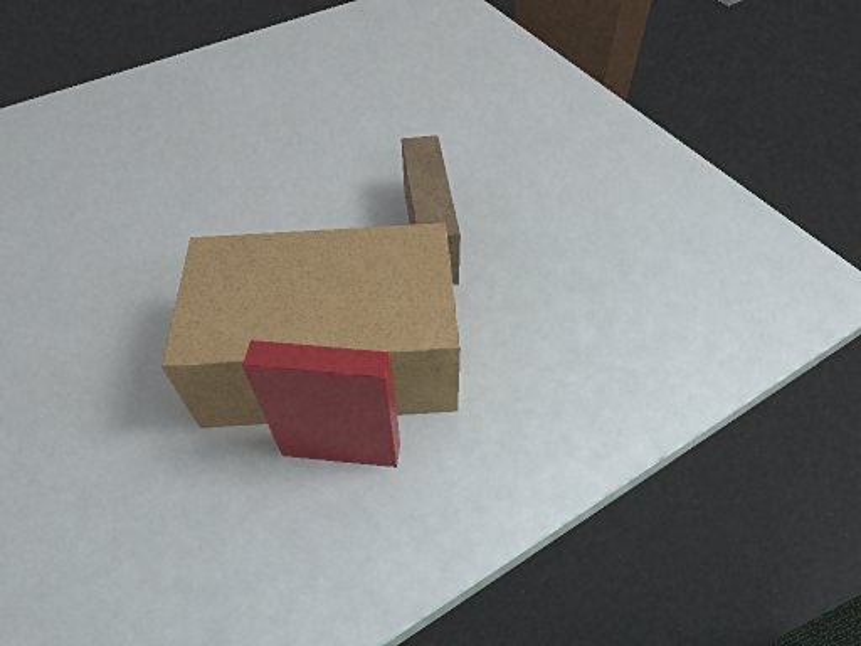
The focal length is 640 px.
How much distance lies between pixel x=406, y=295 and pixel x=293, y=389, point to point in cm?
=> 12 centimeters
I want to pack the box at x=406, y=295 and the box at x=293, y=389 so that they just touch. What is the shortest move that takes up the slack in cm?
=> 1 centimeter
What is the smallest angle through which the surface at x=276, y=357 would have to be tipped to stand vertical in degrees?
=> 90°
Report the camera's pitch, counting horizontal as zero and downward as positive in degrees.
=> 53°
